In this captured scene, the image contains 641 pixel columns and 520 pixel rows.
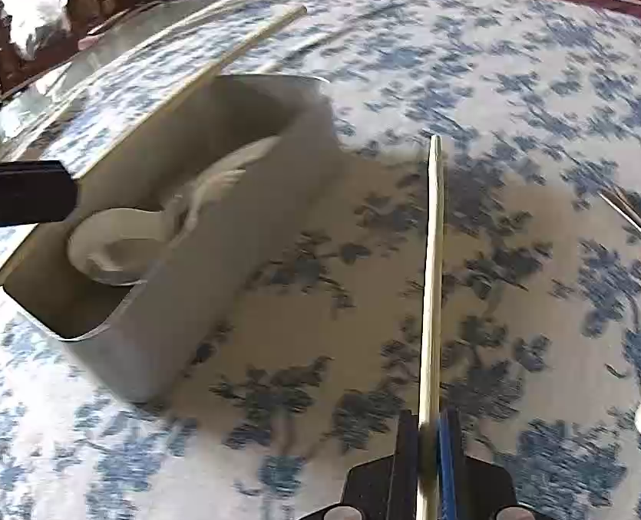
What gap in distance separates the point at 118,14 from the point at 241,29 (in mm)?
1284

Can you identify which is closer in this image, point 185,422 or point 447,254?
point 185,422

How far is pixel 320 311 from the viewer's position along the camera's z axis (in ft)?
0.735

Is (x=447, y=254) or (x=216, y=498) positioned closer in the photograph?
(x=216, y=498)

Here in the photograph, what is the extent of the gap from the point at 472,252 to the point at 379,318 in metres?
0.060

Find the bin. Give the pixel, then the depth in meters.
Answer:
(199, 270), 0.212 meters

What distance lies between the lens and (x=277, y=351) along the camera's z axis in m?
0.213

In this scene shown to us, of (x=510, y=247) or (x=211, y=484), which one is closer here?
(x=211, y=484)

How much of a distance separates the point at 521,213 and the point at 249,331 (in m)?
0.156

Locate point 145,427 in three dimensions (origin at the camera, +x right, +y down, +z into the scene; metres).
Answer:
(-0.085, 0.074, 0.201)

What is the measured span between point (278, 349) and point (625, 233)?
190mm

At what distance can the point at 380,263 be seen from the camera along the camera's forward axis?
237 millimetres

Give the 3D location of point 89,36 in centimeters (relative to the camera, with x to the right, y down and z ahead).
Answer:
(-88.5, -81.7, 144.9)

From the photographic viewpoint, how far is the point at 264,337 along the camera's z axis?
0.723 feet

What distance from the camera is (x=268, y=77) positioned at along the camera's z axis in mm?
305

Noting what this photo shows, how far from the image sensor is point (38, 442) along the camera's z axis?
0.684ft

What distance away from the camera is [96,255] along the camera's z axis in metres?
0.245

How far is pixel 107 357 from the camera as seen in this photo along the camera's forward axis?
18.2 centimetres
